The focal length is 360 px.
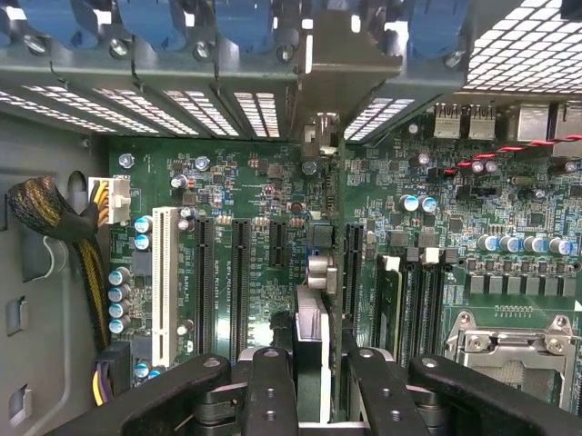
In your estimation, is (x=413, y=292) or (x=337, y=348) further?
(x=413, y=292)

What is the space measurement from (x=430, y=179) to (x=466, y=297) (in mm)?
71

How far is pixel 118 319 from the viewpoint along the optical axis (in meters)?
0.196

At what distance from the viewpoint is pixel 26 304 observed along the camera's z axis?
0.147 m

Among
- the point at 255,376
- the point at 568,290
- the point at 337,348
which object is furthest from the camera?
the point at 568,290

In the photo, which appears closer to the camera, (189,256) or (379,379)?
(379,379)

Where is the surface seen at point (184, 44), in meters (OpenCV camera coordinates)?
(-0.025, -0.042, 0.083)

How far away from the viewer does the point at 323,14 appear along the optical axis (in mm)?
81

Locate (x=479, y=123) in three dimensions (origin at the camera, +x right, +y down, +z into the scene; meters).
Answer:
(0.096, -0.050, 0.180)

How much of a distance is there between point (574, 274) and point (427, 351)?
3.72 inches

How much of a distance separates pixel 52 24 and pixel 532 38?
12.8 cm

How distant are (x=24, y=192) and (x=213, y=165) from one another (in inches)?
3.48

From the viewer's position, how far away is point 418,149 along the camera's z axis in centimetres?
19.6

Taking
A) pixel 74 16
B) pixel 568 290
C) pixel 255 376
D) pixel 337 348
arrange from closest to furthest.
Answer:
pixel 74 16 → pixel 255 376 → pixel 337 348 → pixel 568 290

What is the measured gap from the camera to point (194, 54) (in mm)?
86

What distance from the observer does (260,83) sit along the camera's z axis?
94 mm

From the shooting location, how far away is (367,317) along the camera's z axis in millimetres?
202

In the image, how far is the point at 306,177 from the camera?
19.7 cm

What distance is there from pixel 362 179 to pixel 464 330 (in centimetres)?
10.3

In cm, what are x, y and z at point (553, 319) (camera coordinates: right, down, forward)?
(15.1, 5.5, 20.2)

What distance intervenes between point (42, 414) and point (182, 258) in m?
0.093

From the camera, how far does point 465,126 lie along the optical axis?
183 mm

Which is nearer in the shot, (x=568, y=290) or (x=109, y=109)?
(x=109, y=109)
